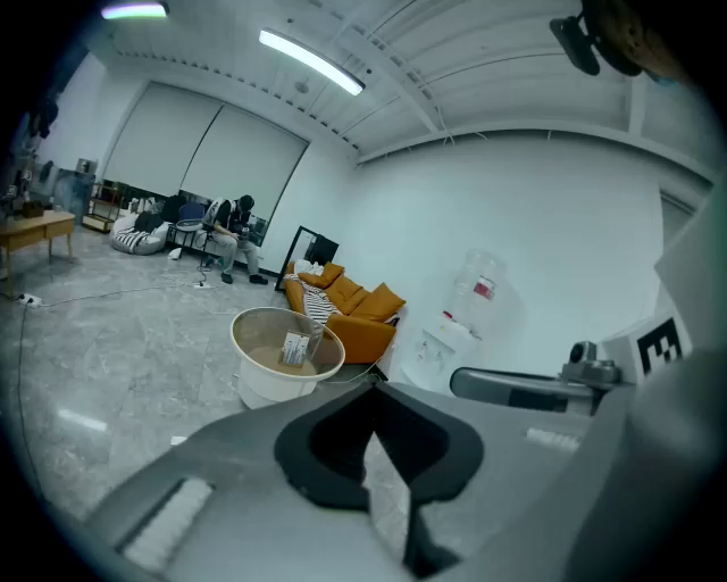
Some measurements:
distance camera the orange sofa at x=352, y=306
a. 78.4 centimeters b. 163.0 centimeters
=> b. 163.0 centimeters
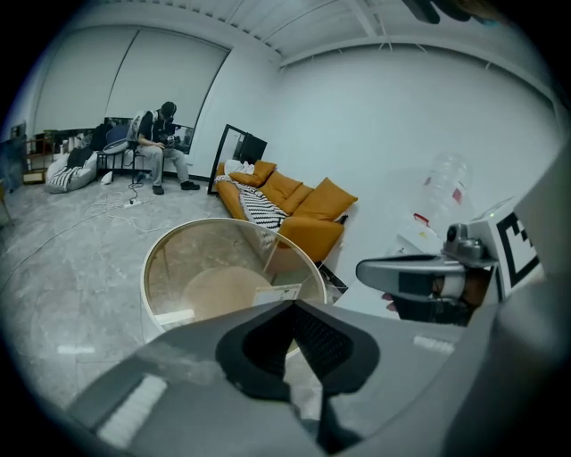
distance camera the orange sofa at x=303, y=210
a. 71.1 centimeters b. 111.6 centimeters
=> b. 111.6 centimeters
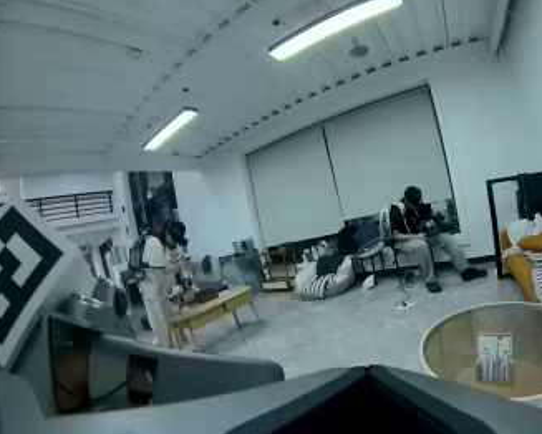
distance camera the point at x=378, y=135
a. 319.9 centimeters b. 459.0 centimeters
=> a. 319.9 centimeters
